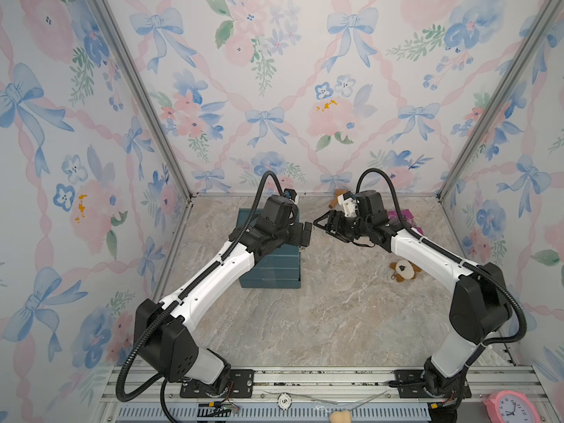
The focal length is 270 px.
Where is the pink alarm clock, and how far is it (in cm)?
(504, 406), 70.6 cm
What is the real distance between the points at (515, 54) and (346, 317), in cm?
97.5
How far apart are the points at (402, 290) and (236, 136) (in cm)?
84.8
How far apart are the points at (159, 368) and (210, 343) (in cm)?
41.9
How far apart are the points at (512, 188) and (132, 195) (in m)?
1.241
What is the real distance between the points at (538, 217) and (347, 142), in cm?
65.8
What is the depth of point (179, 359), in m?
0.425
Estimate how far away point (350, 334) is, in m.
0.851
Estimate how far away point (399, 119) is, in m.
0.994
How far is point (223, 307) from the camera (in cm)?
90.4
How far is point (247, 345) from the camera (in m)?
0.830
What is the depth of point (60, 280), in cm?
59.4
